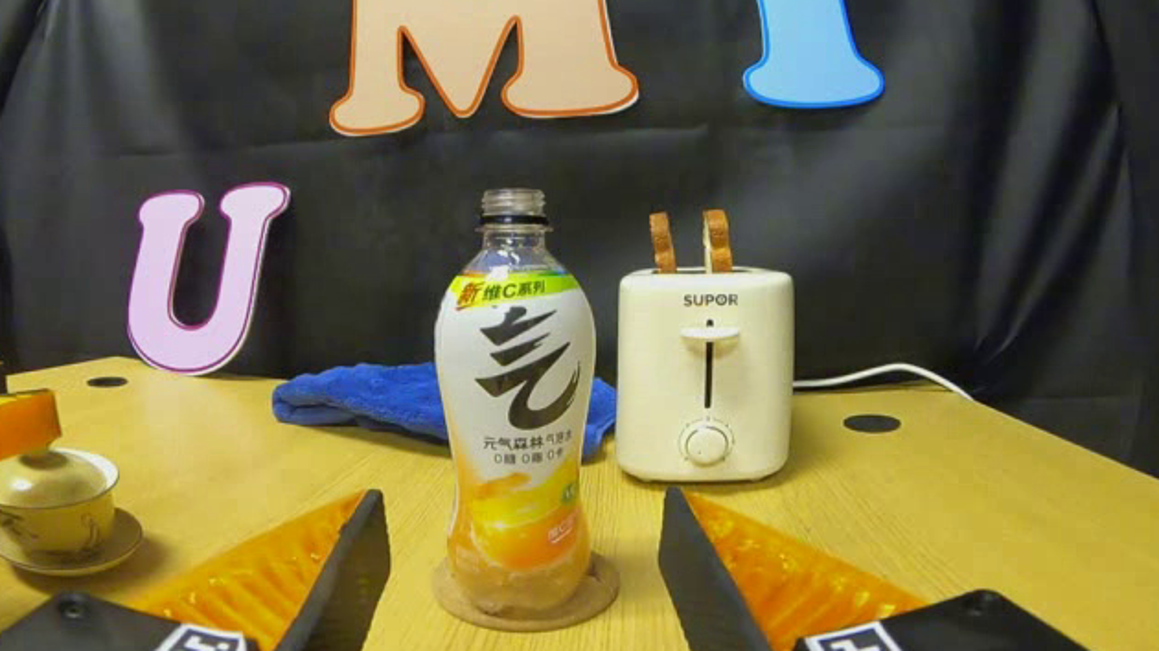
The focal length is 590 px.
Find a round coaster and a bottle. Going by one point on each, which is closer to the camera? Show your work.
Round coaster: at (600, 585), depth: about 25.6 cm
Bottle: at (510, 322), depth: about 21.3 cm
Compare the depths: 21.3 < 25.6
Answer: bottle
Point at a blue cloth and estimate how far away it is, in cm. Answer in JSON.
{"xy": [372, 396], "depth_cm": 49.3}
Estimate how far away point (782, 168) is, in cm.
61.8
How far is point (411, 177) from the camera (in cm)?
71.5
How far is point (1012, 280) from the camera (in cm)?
52.5
